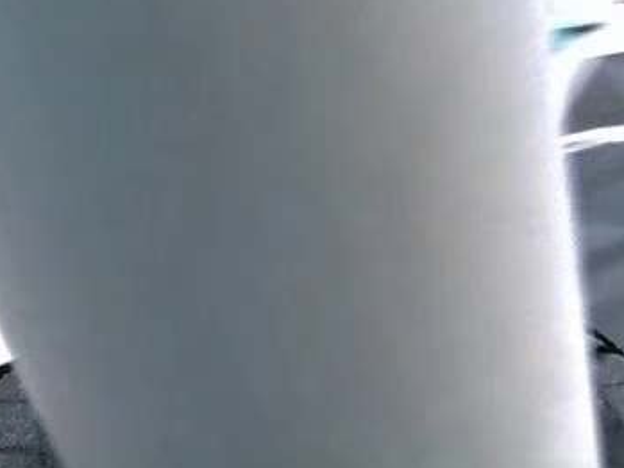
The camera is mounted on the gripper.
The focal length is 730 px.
Between the spot at (356, 13) and the spot at (608, 374), how much farther out is the latter (centimeters)?
Answer:
around 3 cm
What depth does the camera see the spot at (165, 0) at (centimeters)?
Answer:
around 4 cm
Depth reading at the spot at (45, 454) (centimeters)?
Answer:
around 6 cm
Please estimate how far the spot at (608, 374) lies from the spot at (45, 454). (in centimeters)
Answer:
around 6 cm
Need depth of the spot at (619, 395) from the camera. (in centimeters)
Answer:
around 7 cm
How far does the spot at (354, 117) lie from the point of view of this shot (centimeters)?
Answer:
around 5 cm
What's the depth to the spot at (142, 66) (centimeters)?
Answer:
around 4 cm
need distance the spot at (165, 0) to the spot at (356, 13)
(in centimeters)
Answer:
around 1 cm
